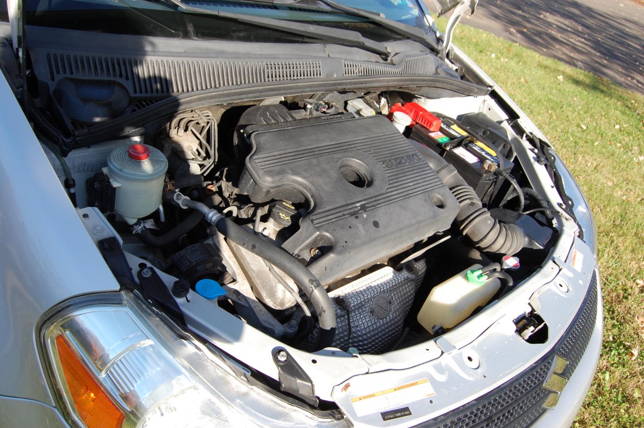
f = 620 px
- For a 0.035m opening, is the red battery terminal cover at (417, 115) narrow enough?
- Nope.
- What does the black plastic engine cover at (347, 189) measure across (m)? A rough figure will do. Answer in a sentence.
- That'd be about 0.4m.
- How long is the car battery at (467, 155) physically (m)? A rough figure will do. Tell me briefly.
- around 0.3m
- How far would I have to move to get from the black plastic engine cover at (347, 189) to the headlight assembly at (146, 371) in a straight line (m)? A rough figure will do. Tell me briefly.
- 0.5m or so.
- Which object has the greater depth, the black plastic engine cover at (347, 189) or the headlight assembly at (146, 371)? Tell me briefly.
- Farther: the black plastic engine cover
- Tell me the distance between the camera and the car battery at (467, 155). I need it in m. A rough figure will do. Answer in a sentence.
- Its depth is about 1.6m.
